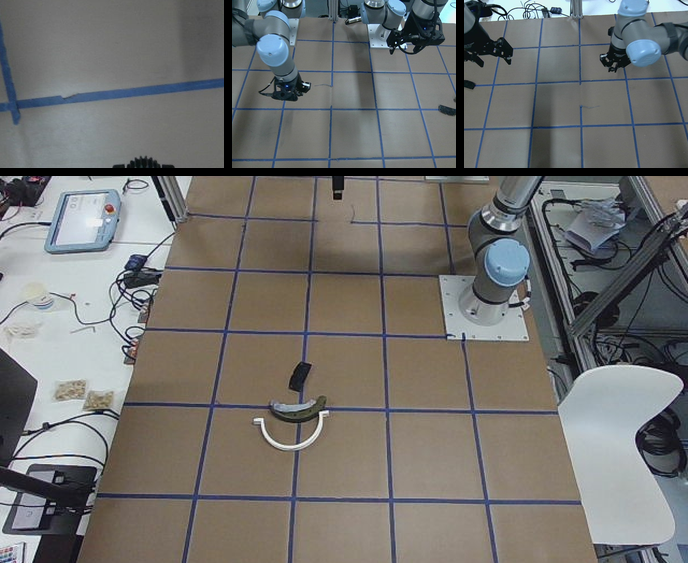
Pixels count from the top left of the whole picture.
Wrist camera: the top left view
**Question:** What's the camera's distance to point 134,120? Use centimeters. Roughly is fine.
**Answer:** 29 cm

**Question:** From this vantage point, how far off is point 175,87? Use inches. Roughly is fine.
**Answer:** 11 in

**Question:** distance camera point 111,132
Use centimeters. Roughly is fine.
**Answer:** 29 cm

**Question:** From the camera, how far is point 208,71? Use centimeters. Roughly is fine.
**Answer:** 27 cm

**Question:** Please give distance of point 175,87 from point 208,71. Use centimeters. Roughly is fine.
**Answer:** 4 cm

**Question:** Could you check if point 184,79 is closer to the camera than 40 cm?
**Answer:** Yes

